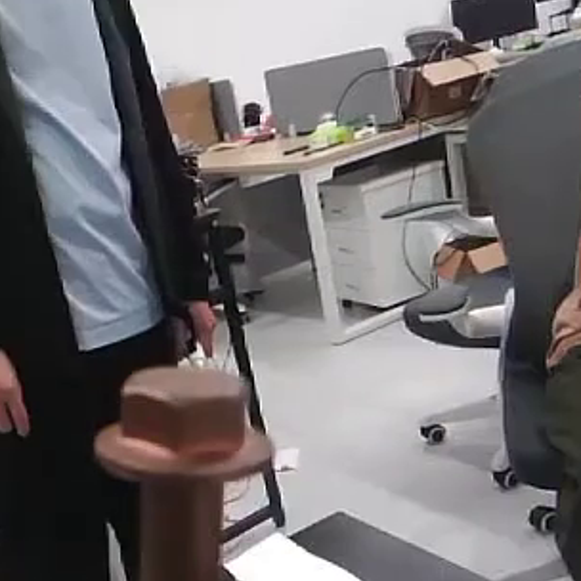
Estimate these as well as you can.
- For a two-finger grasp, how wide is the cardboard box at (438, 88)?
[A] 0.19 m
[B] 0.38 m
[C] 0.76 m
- A
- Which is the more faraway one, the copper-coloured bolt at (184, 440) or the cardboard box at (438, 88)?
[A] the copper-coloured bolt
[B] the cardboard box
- B
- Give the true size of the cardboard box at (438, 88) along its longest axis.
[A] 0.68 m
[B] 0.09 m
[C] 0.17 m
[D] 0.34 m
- D
